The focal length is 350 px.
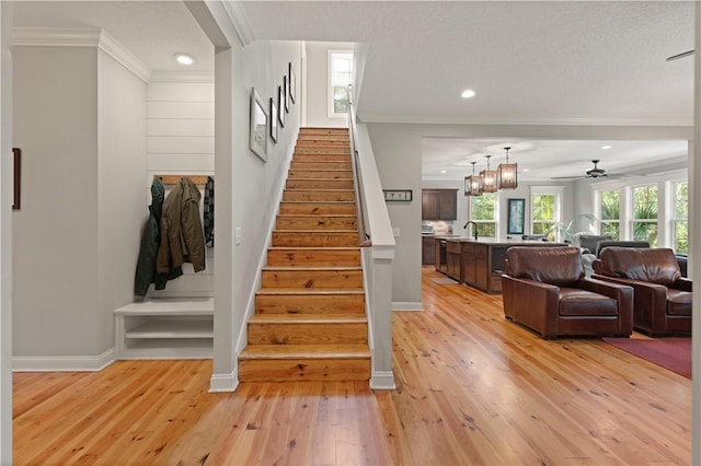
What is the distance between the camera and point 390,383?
244 centimetres

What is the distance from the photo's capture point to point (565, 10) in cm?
230

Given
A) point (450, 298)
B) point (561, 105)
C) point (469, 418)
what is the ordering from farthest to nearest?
point (450, 298)
point (561, 105)
point (469, 418)

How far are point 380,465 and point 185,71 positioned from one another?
142 inches

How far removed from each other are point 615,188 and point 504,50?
8.26m

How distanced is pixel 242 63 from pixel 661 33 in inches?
124

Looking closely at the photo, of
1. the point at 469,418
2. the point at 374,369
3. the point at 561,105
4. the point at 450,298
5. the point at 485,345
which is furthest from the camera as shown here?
the point at 450,298

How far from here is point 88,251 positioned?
273 cm

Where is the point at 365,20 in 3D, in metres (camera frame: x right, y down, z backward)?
(0.10, -1.50, -2.43)

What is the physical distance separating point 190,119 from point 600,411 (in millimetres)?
4061

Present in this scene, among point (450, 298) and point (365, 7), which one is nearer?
point (365, 7)

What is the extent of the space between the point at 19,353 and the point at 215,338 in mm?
1709

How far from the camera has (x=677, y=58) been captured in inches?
112

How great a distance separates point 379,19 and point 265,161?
161 centimetres

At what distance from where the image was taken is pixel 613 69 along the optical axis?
320 centimetres

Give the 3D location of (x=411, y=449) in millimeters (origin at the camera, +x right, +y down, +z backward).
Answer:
(315, 1121, -1788)

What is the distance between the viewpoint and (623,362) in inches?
116

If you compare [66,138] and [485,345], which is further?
[485,345]

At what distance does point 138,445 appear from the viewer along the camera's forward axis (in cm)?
182

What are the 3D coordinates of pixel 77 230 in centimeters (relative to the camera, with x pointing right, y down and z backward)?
(-216, -2, -273)

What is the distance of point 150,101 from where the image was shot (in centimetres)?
336

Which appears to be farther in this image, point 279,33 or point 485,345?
point 485,345

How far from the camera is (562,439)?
1.88 metres
